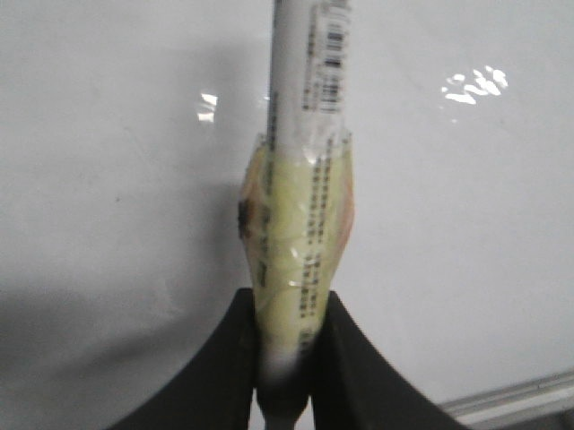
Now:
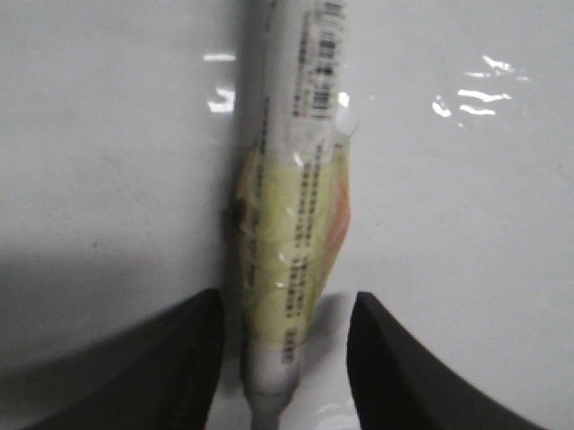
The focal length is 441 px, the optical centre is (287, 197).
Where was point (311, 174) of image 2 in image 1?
moved
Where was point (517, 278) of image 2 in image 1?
[475, 221]
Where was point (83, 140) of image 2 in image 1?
[105, 112]
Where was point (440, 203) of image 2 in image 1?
[402, 157]
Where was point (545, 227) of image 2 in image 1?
[496, 175]
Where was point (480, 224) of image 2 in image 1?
[438, 174]
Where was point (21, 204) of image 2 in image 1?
[58, 167]
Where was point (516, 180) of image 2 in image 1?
[465, 134]
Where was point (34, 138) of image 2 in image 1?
[66, 112]
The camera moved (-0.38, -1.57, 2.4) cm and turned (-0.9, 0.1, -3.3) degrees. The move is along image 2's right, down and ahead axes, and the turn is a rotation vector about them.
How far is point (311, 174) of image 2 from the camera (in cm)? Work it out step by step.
Match in image 1: it moved, so can't triangulate
Depth ≈ 8.7 cm
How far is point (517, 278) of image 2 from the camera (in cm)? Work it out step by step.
Match in image 1: (475, 221)
Lens distortion: small
Corrected for the turn = (475, 221) rotated by (0.9, -0.1, 3.3) degrees = (472, 225)
Disparity in y = 225 - 278 = -53 px
Pixels from centre = 225 - 197 = 28 px
Depth = (focal length · move down - pixels from centre · move ahead) / disparity = (441 · (-1.57) - 28 · 2.4) / (-53) = (-692.37 - 67.2) / (-53) = -759.57 / (-53) = 14.3 cm
